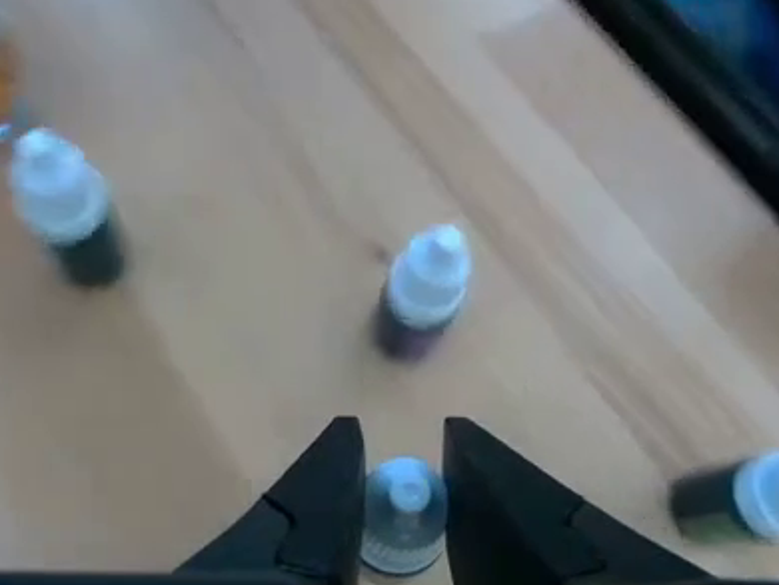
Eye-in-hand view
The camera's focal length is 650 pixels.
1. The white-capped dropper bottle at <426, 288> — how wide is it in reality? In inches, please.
0.7 in.
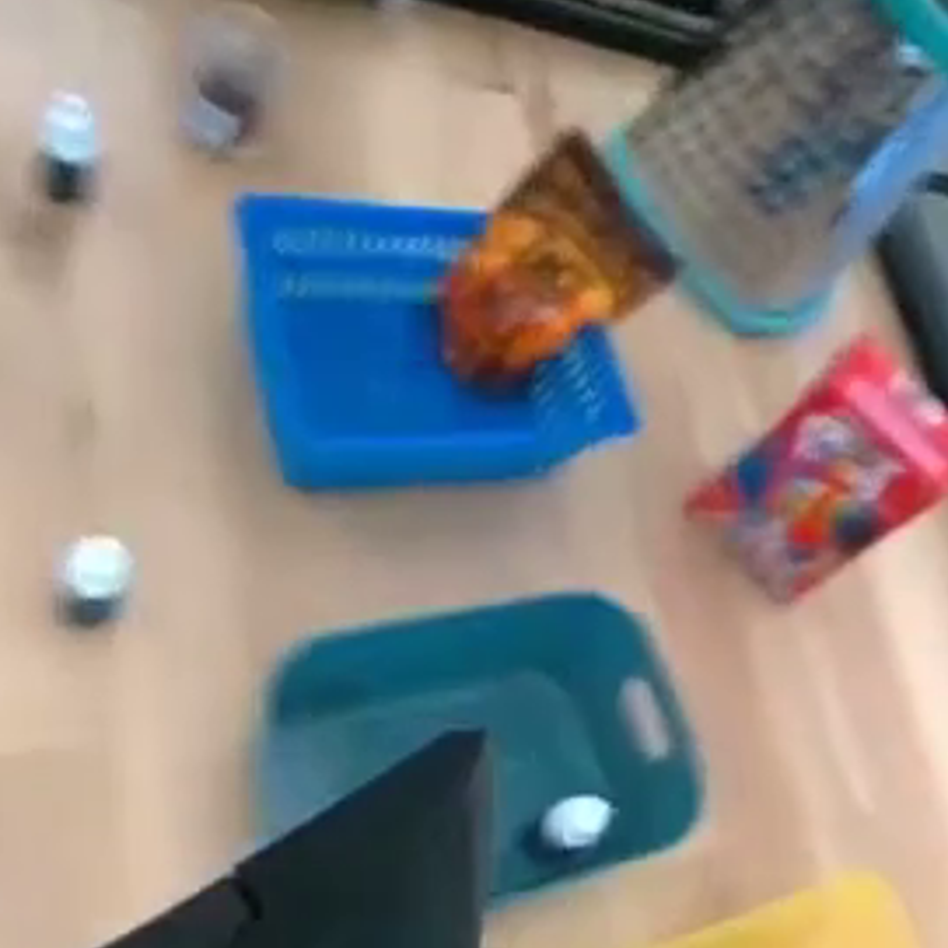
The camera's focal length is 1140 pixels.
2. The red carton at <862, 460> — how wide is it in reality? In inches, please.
2.7 in.
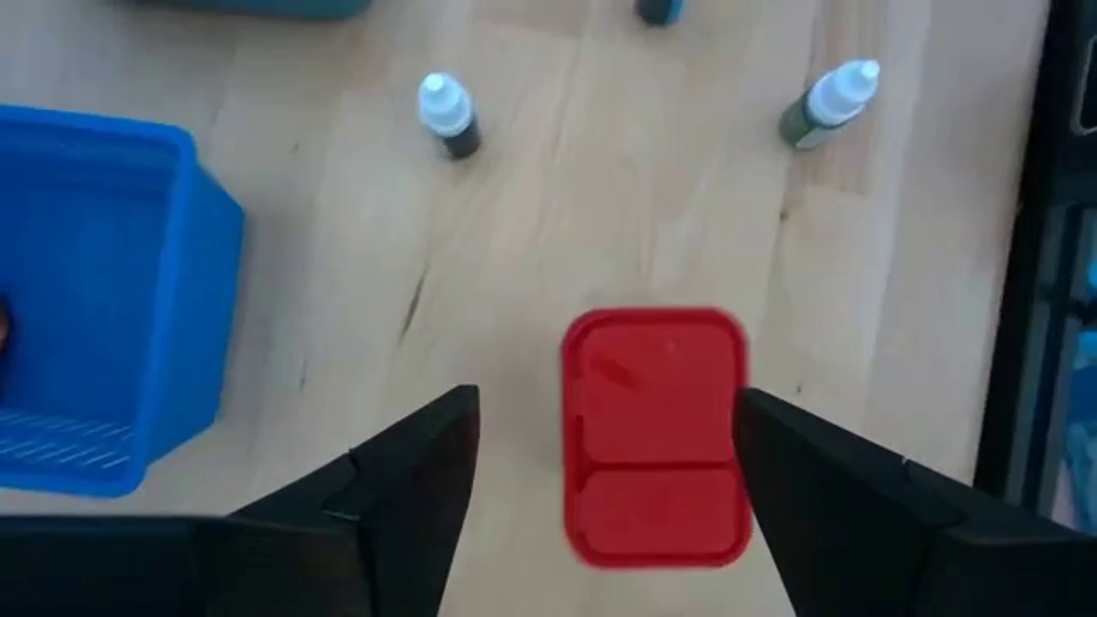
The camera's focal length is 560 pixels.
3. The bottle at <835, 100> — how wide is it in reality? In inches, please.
0.7 in.
